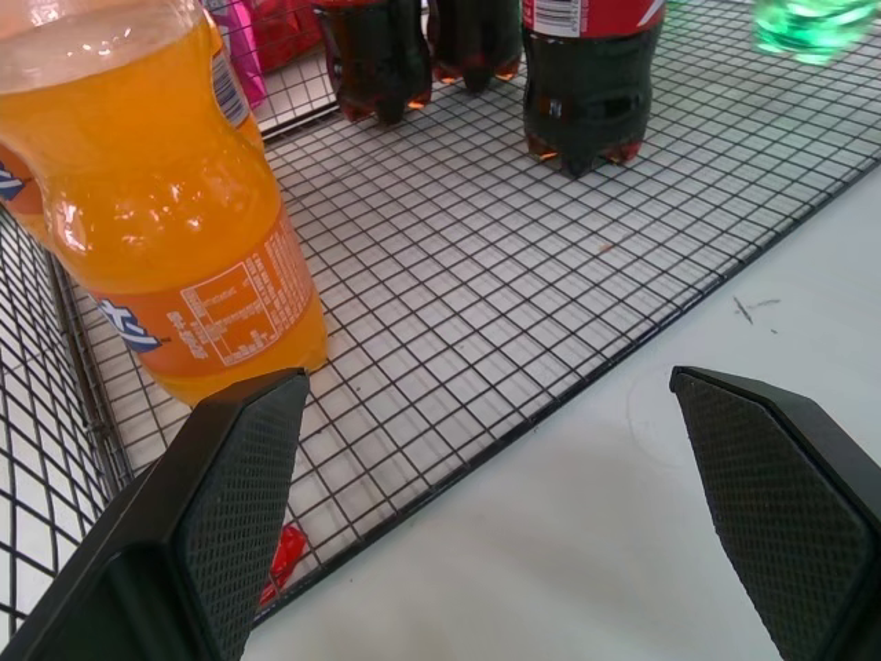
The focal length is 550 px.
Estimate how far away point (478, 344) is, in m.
0.21
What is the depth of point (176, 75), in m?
0.13
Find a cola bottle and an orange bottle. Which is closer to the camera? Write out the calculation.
Cola bottle: at (588, 75), depth ≈ 23.4 cm
Orange bottle: at (152, 207), depth ≈ 13.9 cm
Compare the depths: 13.9 < 23.4
Answer: orange bottle
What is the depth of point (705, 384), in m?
0.09
